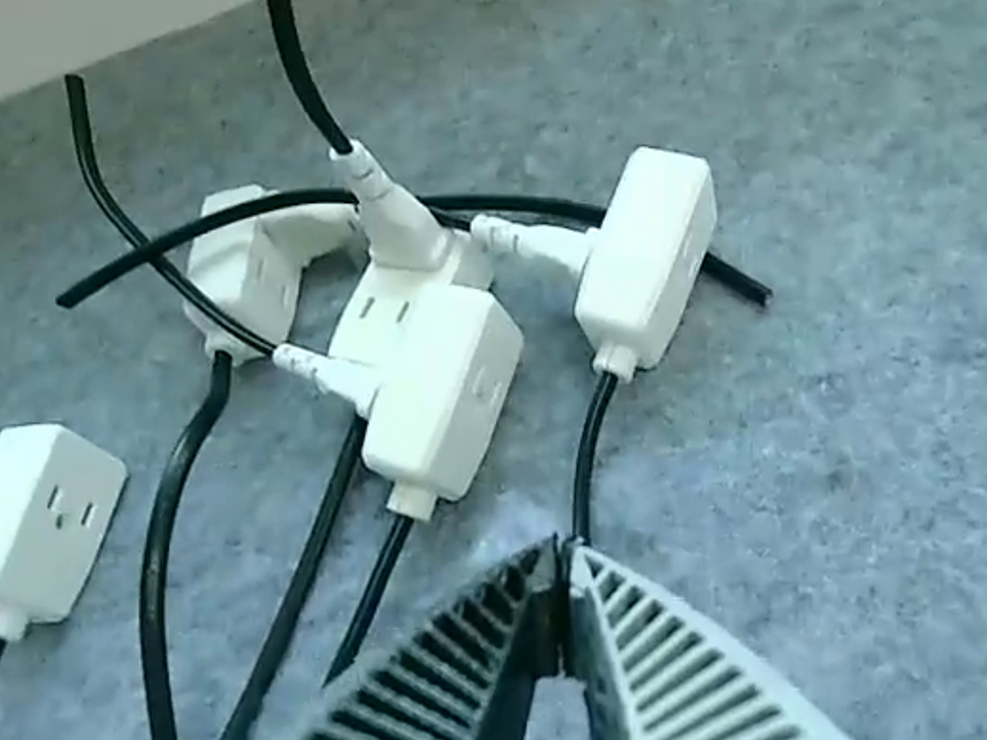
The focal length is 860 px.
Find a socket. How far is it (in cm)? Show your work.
Location: (46, 516)
Opposite edges: (60, 425), (60, 621)
Size in the image = 621 - 425 = 196 px
Actual size ≈ 5.1 cm
Depth = focal length * actual size / size in the image = 860 * 5.1 / 196 = 22.4 cm
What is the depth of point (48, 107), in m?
0.372
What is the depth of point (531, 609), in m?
0.116
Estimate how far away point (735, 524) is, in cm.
19.0
